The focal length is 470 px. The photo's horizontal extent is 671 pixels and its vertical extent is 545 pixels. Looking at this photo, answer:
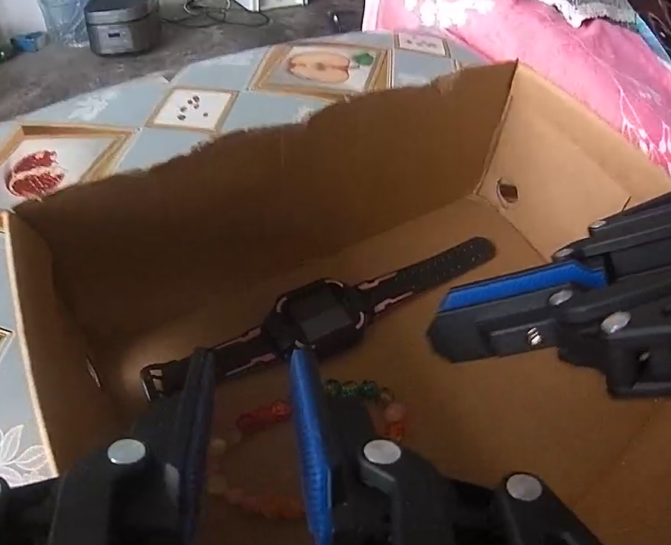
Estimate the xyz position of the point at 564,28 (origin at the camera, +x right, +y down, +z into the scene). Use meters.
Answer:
(0.330, -0.318, 0.523)

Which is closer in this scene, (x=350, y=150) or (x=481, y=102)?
(x=350, y=150)

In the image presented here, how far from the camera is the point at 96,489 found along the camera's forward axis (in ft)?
0.201

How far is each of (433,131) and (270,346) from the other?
0.498ft

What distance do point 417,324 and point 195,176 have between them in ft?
0.488

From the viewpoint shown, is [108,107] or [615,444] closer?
[615,444]

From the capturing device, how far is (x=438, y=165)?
286 mm

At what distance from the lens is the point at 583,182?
257 millimetres

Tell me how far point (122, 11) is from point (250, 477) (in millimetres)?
1524

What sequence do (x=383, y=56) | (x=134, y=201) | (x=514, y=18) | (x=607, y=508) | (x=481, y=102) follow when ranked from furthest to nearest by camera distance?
(x=514, y=18), (x=383, y=56), (x=481, y=102), (x=607, y=508), (x=134, y=201)

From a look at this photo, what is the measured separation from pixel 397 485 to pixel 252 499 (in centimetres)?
15.0

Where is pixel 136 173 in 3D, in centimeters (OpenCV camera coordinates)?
(-7.8, -3.9, 17.1)

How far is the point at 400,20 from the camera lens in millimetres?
670

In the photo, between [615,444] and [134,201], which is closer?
[134,201]

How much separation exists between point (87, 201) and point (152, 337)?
9.9cm

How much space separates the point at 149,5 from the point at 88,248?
1505 millimetres

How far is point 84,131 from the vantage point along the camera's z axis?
34.9cm

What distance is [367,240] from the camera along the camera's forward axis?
0.980 feet

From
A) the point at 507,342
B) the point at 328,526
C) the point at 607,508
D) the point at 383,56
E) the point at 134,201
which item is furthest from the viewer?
the point at 383,56

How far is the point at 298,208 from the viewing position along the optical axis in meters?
0.241

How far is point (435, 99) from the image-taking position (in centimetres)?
24.3

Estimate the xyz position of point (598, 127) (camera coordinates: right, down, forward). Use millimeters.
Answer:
(157, -80, 233)

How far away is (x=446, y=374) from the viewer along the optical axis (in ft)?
0.820
